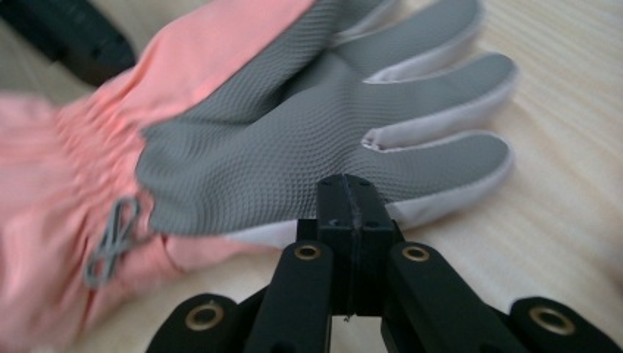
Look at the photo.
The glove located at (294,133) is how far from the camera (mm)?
About 95 millimeters from the camera.

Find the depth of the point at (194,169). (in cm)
I'd estimate 9.1 centimeters.

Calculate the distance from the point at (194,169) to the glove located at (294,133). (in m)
About 0.031 meters apart.

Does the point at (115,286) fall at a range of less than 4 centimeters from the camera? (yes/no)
no

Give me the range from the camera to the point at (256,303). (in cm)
The camera is 6.4 centimeters from the point at (256,303).

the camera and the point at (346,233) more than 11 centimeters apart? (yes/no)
no

